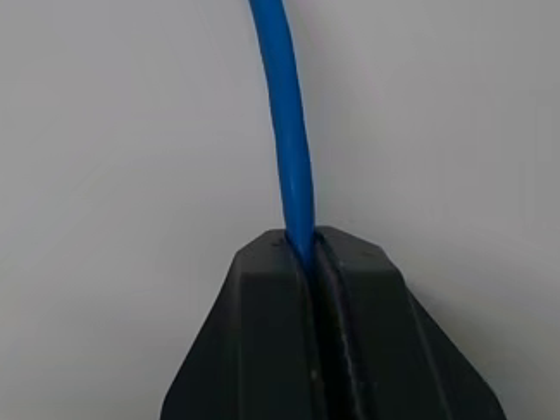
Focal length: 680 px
Guess how far the spot at pixel (274, 83) is from the lens. Tell me briefly.
=> The depth is 0.10 m.
Which is at less depth: the spot at pixel (345, 312) or the spot at pixel (298, 155)? Tell me briefly.
=> The spot at pixel (345, 312) is the nearer one.
If I'm looking through this camera, how far away is the spot at pixel (302, 217)? Tell me briefly.
=> I'd estimate 0.09 m.
How far is the spot at pixel (424, 193) from me, looking through this camera? Tell me briefly.
=> Somewhere near 0.11 m.
dist the spot at pixel (345, 312) to the spot at pixel (274, 83)? Tell me briefly.
=> Roughly 0.04 m in a straight line.
what depth is the spot at pixel (290, 92) at
Tell me briefly.
=> Around 0.10 m.
How far away from the viewer does the spot at pixel (326, 64) sit? Tell me briefly.
=> The spot at pixel (326, 64) sits about 0.12 m away.
